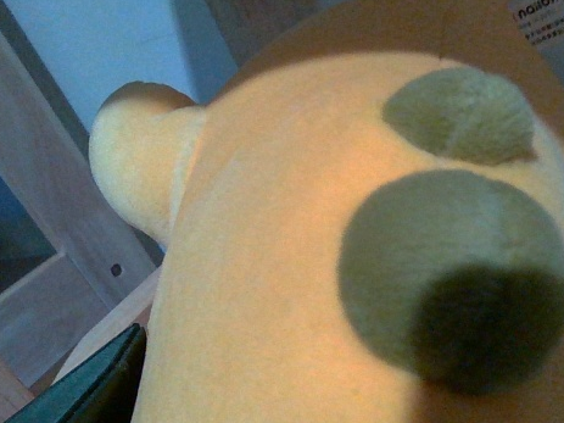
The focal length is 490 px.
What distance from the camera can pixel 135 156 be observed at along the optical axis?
13.4cm

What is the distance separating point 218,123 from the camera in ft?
0.359

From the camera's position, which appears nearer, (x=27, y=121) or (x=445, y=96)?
(x=445, y=96)

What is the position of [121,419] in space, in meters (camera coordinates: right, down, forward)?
(-0.029, 0.037, 0.086)

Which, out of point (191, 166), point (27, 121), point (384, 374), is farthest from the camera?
point (27, 121)

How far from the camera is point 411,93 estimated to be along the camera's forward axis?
6.8 centimetres

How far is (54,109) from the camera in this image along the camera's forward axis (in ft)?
1.552

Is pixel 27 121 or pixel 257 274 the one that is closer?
pixel 257 274

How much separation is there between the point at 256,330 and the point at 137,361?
0.135ft

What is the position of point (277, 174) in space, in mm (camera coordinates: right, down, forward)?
(-1, -5, 72)

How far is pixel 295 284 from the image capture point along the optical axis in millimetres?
61

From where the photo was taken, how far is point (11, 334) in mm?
388

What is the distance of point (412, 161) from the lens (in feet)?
0.208

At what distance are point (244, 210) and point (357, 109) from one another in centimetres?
2.3

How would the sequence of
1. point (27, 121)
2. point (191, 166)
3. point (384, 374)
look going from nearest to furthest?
point (384, 374) < point (191, 166) < point (27, 121)

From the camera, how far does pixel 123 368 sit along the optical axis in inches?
3.39

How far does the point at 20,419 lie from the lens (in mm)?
71

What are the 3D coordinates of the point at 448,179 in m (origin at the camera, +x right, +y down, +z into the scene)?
(0.021, -0.004, 0.060)

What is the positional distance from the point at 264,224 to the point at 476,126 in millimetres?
31
